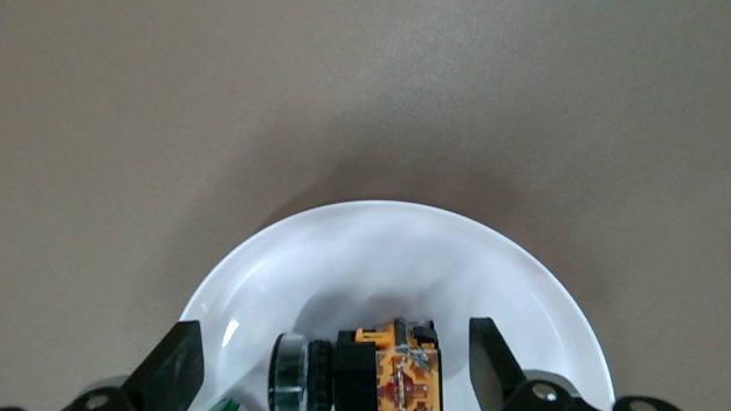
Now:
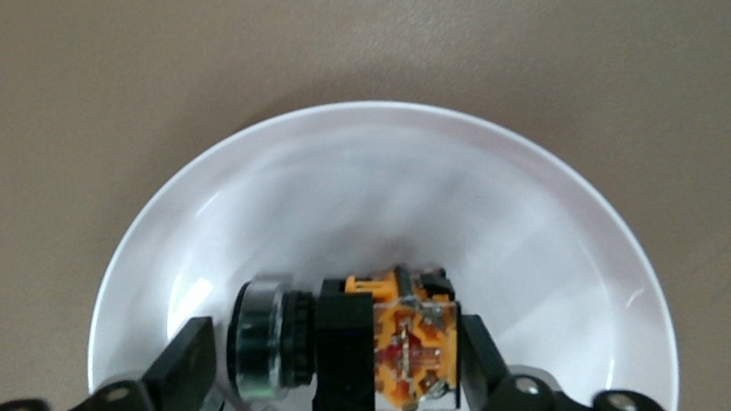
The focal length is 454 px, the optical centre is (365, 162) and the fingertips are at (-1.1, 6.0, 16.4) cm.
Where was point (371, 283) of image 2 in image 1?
[375, 334]
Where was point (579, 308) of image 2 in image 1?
[539, 349]
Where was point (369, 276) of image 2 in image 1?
[373, 328]
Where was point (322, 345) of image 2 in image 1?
[338, 382]
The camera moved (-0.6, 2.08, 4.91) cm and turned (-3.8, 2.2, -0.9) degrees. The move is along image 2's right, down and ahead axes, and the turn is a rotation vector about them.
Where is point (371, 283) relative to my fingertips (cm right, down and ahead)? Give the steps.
In image 1: (375, 334)
Lens distortion: small
Corrected for the turn = (375, 334) rotated by (3.8, -2.2, 0.9) degrees = (355, 300)
Disparity in y = 300 − 283 = 17 px
Pixels from centre = 300 − 162 = 138 px
Depth = (focal length × move down − pixels from centre × move ahead) / disparity = (454 × 2.08 − 138 × 4.91) / 17 = (944.32 − 677.58) / 17 = 266.74 / 17 = 15.7 cm
Right of the camera = (x − centre x) × depth / focal length = (371 − 365) × 15.7 / 454 = 0.2 cm
Down from the camera = (y − centre y) × depth / focal length = (283 − 162) × 15.7 / 454 = 4.2 cm
Offset = (right, down, depth) − fingertips = (0.2, 4.2, 15.7) − (-1.1, 6.0, 16.4) = (1.3, -1.8, -0.7) cm
Is that point where the fingertips would close? no
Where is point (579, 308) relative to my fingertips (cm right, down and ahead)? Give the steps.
In image 1: (539, 349)
Lens distortion: small
Corrected for the turn = (539, 349) rotated by (3.8, -2.2, 0.9) degrees = (513, 315)
Disparity in x = 513 − 579 = -66 px
Pixels from centre = 513 − 365 = 148 px
Depth = (focal length × move right − pixels from centre × move ahead) / disparity = (454 × (-0.6) − 148 × 4.91) / (-66) = (-272.4 − 726.68) / (-66) = -999.08 / (-66) = 15.1 cm
Right of the camera = (x − centre x) × depth / focal length = (579 − 365) × 15.1 / 454 = 7.1 cm
Down from the camera = (y − centre y) × depth / focal length = (308 − 162) × 15.1 / 454 = 4.9 cm
Offset = (right, down, depth) − fingertips = (7.1, 4.9, 15.1) − (-1.1, 6.0, 16.4) = (8.2, -1.1, -1.3) cm
Is that point where the fingertips would close? no
